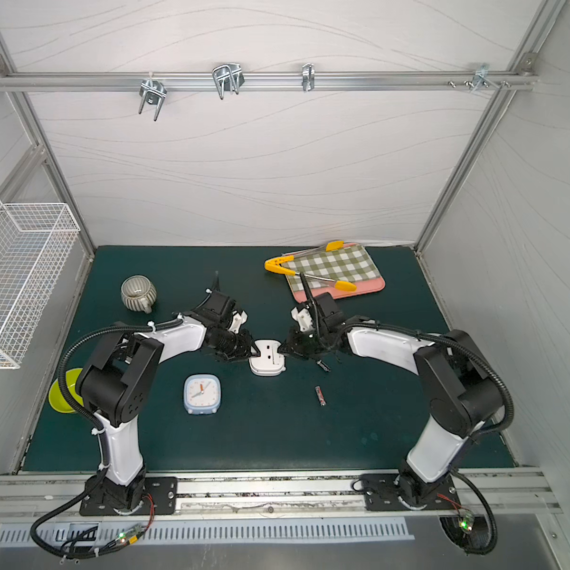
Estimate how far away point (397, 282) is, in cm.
115.0
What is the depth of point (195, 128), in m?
0.935
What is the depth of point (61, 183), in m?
1.032
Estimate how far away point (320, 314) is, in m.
0.770
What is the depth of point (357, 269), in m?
1.172
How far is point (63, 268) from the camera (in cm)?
74.7
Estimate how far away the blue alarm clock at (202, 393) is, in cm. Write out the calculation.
Endpoints: (183, 393), (222, 393)
Real size ≈ 9.6 cm
Size in pixels = 222 − 183 = 39 px
Focal length ≈ 350 px
Distance = focal length × real size / size in pixels = 350 × 9.6 / 39 = 86.2 cm
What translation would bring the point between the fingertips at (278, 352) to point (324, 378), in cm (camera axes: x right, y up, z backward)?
12.5, -7.4, -0.8
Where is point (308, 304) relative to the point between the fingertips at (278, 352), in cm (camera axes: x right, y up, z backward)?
5.5, 13.8, 14.5
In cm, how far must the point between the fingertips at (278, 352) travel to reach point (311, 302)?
21.7
